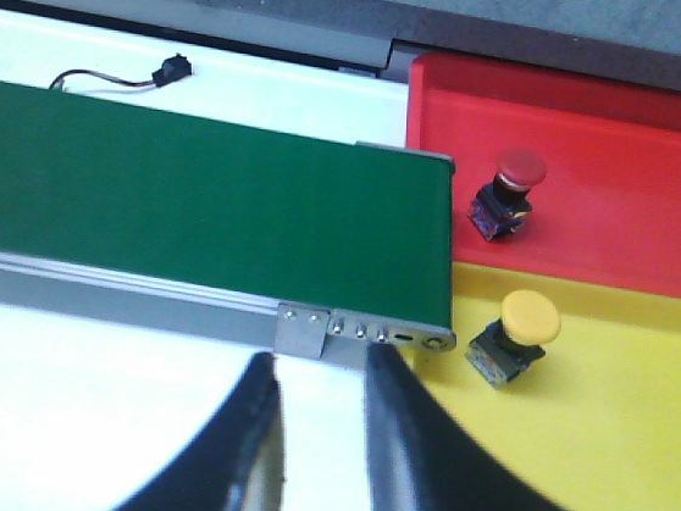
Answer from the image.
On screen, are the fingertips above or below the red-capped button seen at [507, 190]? below
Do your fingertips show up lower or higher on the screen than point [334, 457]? higher
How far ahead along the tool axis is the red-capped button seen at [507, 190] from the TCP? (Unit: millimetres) 348mm
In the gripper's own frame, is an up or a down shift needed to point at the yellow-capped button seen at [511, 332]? down
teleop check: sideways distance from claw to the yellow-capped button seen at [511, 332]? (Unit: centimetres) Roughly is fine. 12cm to the right
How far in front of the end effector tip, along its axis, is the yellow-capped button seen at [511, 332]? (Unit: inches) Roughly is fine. 9in
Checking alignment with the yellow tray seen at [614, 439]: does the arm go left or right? right
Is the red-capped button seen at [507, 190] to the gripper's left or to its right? right
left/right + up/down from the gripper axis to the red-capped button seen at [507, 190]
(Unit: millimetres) 141mm to the right, then 64mm down
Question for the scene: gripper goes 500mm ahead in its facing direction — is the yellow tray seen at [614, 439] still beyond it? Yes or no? no
